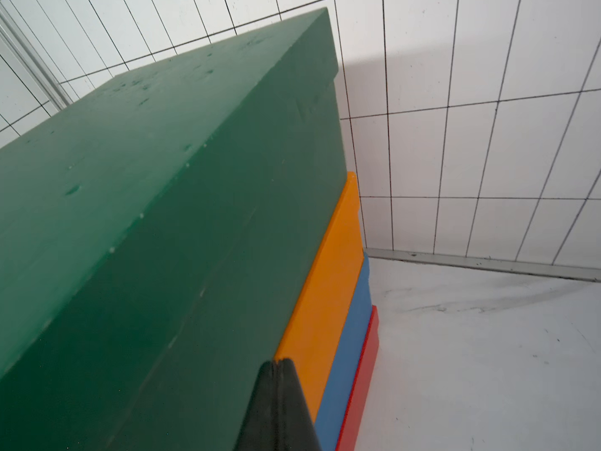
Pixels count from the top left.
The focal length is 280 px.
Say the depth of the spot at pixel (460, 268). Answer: About 59 cm.
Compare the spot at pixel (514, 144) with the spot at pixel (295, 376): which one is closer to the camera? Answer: The spot at pixel (295, 376) is the nearer one.
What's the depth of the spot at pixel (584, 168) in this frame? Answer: It's about 41 cm away.
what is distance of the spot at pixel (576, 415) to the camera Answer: Maybe 41 cm.
